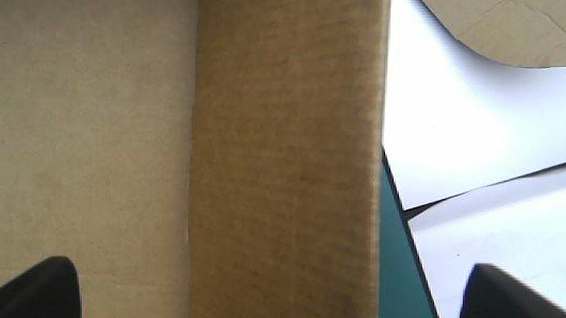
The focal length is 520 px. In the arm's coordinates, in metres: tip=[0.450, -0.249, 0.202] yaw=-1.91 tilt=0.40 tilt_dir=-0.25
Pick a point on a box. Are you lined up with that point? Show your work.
Box: at (168, 135)
Where the gripper would land: (278, 238)
Error right in the picture ≈ -0.053 m
Error up in the picture ≈ 0.048 m
Picture right, in the arm's axes = (cos(yaw), sin(yaw)) = (cos(-1.91), sin(-1.91)) = (-0.333, -0.943)
Picture up, in the arm's axes = (-sin(yaw), cos(yaw)) = (0.943, -0.333)
Move = error right × picture right + error up × picture up = -0.053 × (-0.333, -0.943) + 0.048 × (0.943, -0.333) = (0.063, 0.034) m
Target = tip + move = (0.450, -0.249) + (0.063, 0.034) = (0.513, -0.215) m
Length of the move = √(0.063² + 0.034²) = 0.072 m
Lined up (within 0.02 m)? 0.072 ≥ 0.02, so no
